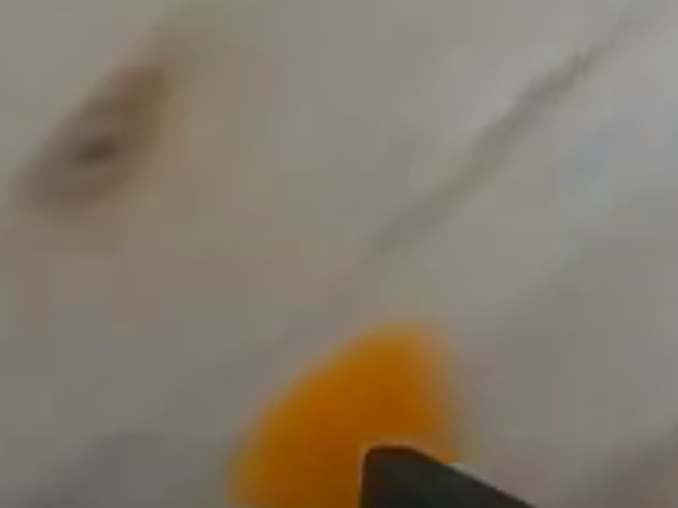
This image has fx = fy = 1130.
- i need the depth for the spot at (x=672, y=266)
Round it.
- Seen from the camera, the spot at (x=672, y=266) lies at a depth of 0.12 m.
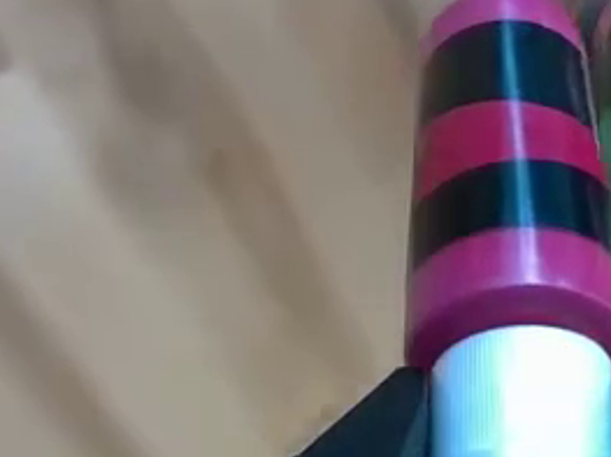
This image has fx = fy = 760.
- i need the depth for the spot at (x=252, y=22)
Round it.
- Seen from the camera, the spot at (x=252, y=22) lies at a depth of 0.28 m.
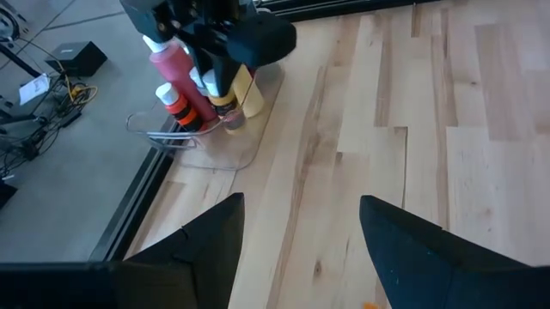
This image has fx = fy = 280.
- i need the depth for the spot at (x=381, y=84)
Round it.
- Seen from the camera, the spot at (x=381, y=84) lies at a depth of 0.42 m.
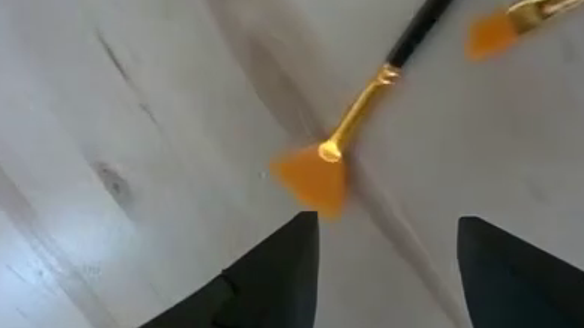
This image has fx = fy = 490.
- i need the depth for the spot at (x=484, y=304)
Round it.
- Seen from the camera, the spot at (x=484, y=304) lies at a depth of 0.09 m.
